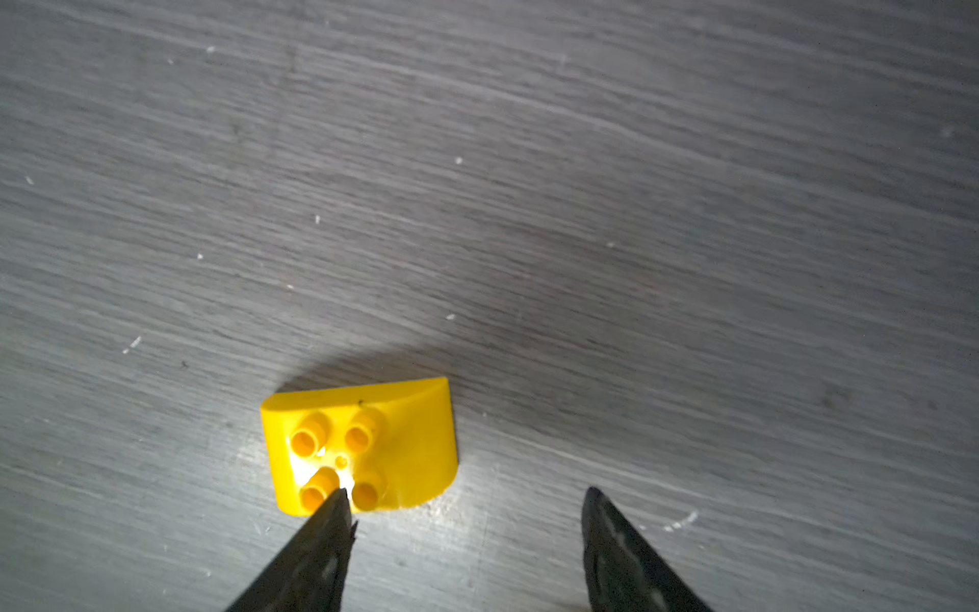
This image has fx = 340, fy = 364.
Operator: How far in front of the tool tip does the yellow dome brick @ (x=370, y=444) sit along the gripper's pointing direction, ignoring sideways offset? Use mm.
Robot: 9 mm
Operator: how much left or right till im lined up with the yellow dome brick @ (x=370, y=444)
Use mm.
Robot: left by 30 mm
